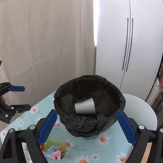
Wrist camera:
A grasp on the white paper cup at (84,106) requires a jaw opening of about 9.2cm.
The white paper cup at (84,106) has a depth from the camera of 38.5cm.
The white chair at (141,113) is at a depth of 38.2cm.
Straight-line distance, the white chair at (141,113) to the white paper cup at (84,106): 32.9cm.
